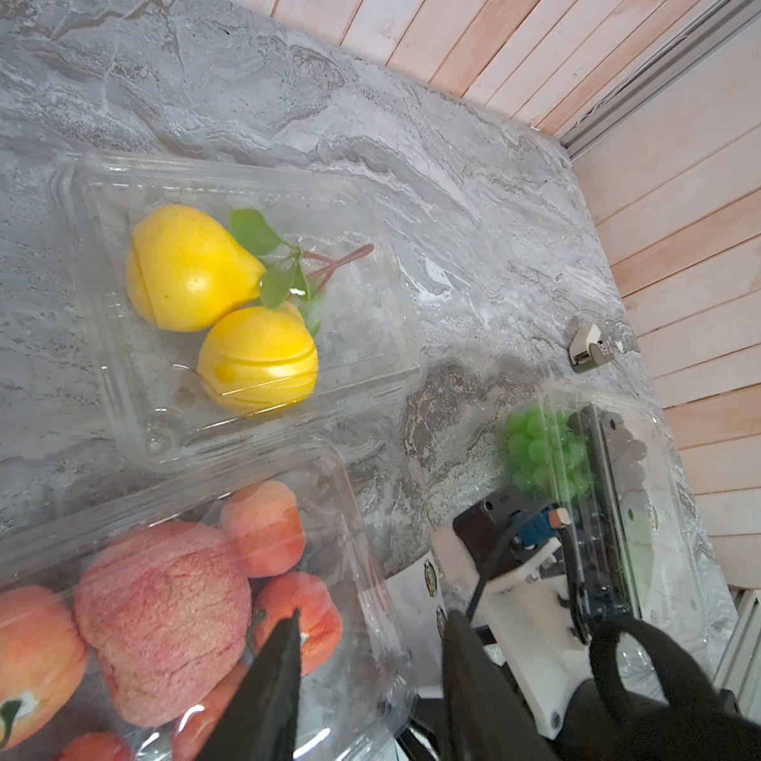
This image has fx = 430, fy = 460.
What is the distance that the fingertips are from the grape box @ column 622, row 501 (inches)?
12.1 inches
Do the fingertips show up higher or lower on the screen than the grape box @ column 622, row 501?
lower
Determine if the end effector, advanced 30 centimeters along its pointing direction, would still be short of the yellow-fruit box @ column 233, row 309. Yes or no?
no
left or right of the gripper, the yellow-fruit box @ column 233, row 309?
left
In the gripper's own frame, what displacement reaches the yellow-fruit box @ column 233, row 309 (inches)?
2.8 inches to the left, 0.9 inches up and 5.9 inches forward
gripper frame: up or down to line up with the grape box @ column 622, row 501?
down
